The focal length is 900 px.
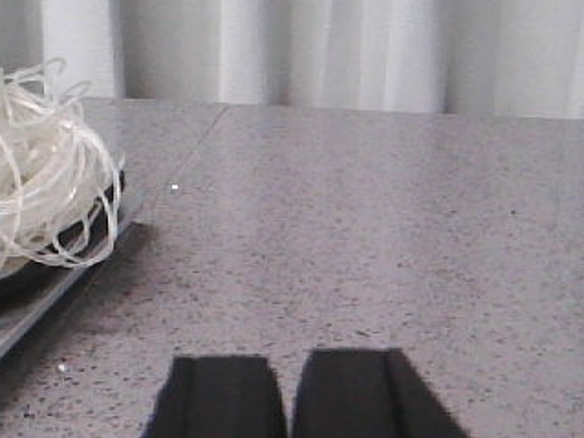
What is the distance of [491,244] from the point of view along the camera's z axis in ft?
1.535

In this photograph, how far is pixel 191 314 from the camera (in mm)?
388

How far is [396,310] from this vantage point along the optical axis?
1.307ft

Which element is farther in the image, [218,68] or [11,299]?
[218,68]

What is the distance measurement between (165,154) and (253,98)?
0.152 meters

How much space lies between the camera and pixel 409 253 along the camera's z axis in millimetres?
455

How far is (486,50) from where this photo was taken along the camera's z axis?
70.9cm

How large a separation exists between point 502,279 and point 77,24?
44.1 cm

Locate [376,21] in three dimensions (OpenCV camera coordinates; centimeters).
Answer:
(6.6, -15.5, 70.3)

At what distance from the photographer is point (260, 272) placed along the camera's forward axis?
43.0 centimetres

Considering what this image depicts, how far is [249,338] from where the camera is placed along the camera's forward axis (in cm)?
37.2

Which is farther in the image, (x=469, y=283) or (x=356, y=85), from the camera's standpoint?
(x=356, y=85)

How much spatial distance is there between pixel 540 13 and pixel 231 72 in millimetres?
245

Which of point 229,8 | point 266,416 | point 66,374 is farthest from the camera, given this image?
point 229,8

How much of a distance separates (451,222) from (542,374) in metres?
0.154

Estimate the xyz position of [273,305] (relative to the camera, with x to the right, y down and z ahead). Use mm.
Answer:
(-8, 38, 398)

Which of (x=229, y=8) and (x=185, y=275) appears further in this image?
(x=229, y=8)

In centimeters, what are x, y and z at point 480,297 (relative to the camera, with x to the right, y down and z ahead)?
(8.5, 3.5, 41.2)

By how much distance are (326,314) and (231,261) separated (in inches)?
2.68

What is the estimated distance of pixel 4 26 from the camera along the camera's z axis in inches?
29.87

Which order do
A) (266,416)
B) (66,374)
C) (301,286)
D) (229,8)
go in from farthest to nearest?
(229,8) → (301,286) → (66,374) → (266,416)

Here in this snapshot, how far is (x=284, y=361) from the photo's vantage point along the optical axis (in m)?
0.355
